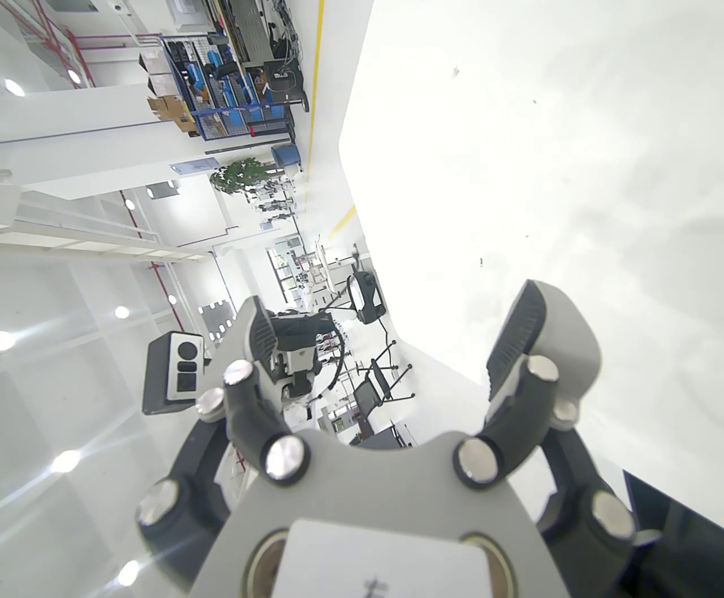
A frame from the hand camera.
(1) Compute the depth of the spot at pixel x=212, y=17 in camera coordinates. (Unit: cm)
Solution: about 289.4 centimeters
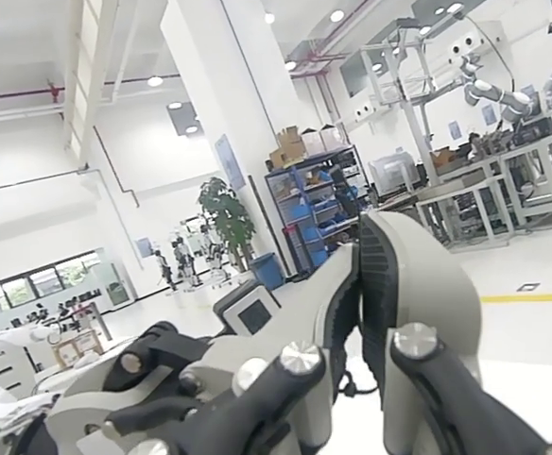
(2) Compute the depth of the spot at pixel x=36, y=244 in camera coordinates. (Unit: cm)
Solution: about 776.5 centimeters
